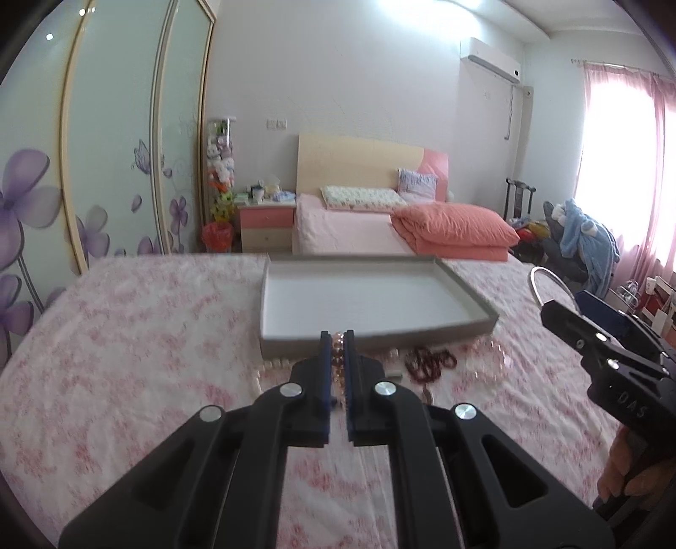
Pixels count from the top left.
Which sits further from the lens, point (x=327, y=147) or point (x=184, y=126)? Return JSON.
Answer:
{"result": "point (x=327, y=147)"}
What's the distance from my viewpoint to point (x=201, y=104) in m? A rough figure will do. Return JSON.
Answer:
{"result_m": 1.6}
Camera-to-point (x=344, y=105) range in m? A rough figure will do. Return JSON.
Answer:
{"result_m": 1.9}
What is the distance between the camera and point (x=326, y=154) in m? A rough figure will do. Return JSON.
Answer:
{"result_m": 2.1}
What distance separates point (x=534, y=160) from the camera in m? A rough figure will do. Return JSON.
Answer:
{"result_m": 2.1}
